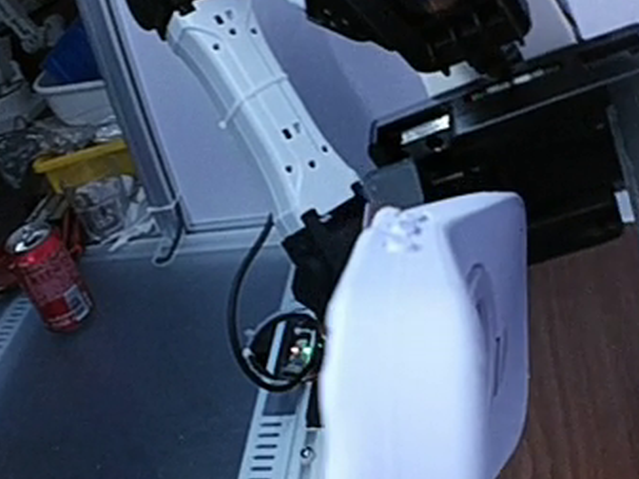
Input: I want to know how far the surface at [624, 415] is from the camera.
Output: About 44.7 cm.
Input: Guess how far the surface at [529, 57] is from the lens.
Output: The surface at [529, 57] sits about 19.8 cm away.
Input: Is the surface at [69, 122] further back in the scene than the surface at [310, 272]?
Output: yes
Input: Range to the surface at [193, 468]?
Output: Somewhere near 50.0 cm.
